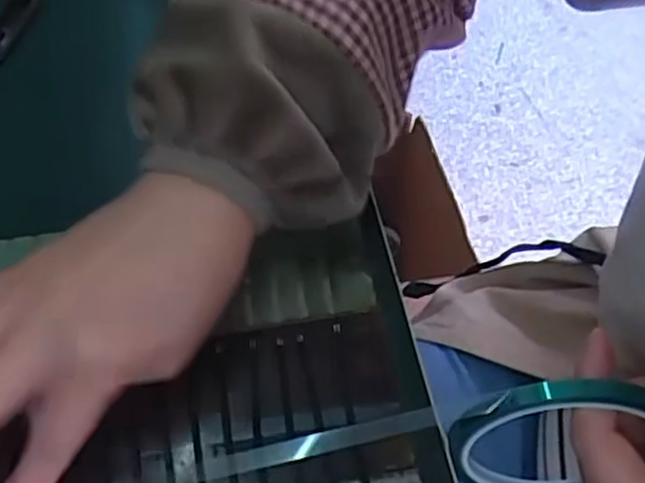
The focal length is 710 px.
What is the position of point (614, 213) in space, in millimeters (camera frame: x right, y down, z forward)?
(504, -50, 1252)

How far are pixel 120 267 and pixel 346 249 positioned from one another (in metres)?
0.114

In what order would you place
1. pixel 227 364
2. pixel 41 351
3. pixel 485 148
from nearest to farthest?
1. pixel 41 351
2. pixel 227 364
3. pixel 485 148

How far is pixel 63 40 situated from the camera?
0.513 metres

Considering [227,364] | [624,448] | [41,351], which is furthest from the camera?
[227,364]

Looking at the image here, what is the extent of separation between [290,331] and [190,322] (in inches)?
2.55

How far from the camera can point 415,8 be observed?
1.010 ft

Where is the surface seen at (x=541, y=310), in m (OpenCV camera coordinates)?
(0.136, 0.043, 0.454)

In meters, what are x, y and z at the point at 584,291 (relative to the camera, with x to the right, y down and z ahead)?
(0.159, 0.030, 0.444)

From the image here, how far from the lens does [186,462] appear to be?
0.280 metres

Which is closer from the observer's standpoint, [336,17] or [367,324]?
[336,17]

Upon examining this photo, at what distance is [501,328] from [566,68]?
112.1 cm

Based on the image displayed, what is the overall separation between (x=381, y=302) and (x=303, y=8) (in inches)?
5.17

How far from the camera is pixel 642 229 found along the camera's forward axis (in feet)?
0.916

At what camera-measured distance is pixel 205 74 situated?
0.854ft

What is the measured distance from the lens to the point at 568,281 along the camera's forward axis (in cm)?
46.2

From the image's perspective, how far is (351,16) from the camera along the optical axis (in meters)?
0.284

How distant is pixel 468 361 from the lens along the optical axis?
1.496 ft

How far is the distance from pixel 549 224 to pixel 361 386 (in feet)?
3.382

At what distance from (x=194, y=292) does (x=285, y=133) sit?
0.223 ft

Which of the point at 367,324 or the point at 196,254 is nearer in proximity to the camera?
the point at 196,254

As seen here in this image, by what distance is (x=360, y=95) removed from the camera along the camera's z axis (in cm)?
29.2

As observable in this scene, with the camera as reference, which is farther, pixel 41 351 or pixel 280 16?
pixel 280 16
